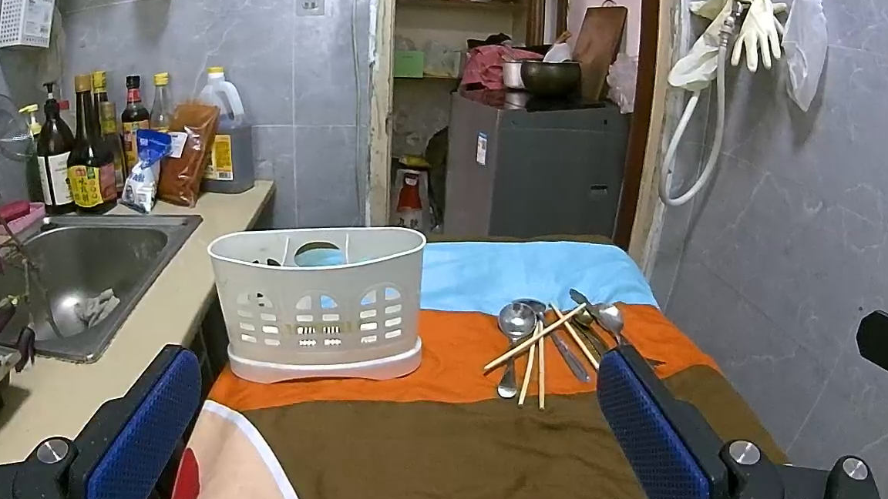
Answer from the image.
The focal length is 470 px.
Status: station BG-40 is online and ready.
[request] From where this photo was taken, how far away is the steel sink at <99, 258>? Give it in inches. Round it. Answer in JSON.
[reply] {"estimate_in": 30}
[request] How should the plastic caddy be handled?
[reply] Grip the rim gently and keep it upright.
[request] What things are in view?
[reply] There is a slotted plastic caddy, spoons, chopsticks, a striped cloth, a steel sink, bottles, packets, and hanging gloves.
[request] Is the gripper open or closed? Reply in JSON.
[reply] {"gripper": "open"}
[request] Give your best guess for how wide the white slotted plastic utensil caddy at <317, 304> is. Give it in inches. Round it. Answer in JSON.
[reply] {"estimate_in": 7}
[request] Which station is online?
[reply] Station BG-40
